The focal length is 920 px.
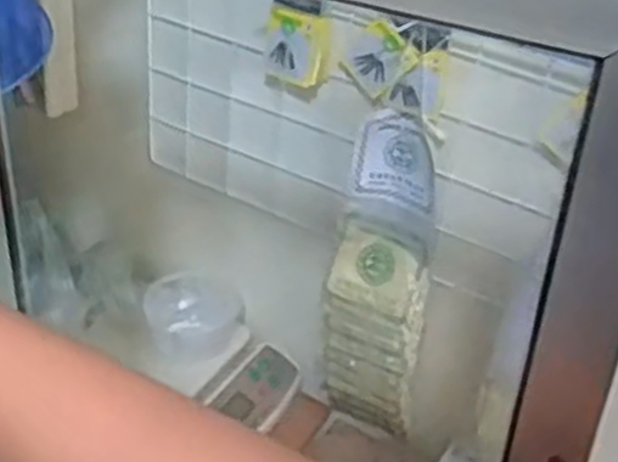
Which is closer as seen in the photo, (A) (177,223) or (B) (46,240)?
(B) (46,240)

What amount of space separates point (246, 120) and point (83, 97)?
7.55 inches

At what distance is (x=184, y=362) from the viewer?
929 millimetres

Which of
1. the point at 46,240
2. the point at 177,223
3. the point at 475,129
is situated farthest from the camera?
the point at 177,223

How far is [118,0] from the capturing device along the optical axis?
873mm

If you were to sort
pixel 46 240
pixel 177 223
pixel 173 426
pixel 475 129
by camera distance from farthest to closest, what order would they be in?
pixel 177 223, pixel 46 240, pixel 475 129, pixel 173 426

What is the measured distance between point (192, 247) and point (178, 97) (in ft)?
0.572

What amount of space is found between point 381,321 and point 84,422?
1.763 feet

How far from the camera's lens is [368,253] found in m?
0.848

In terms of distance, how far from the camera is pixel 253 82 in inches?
33.27

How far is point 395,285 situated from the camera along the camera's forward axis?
2.748 ft

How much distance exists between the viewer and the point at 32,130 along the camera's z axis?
39.27 inches

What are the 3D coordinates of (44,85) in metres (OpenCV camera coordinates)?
(-0.266, -0.148, 0.932)

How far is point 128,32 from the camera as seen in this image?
886 mm

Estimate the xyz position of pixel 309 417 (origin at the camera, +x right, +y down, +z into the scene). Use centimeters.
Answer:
(0.2, 20.0, 101.2)

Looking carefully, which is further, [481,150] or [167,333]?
[167,333]

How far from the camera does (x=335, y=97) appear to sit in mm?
798

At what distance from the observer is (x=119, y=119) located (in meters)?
0.949

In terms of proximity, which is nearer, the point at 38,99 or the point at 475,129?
the point at 475,129

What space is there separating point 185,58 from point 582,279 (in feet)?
2.063

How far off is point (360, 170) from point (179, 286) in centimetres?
27.8

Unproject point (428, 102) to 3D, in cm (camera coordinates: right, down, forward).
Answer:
(9.8, -10.5, 74.1)

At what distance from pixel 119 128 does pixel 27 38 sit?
130mm
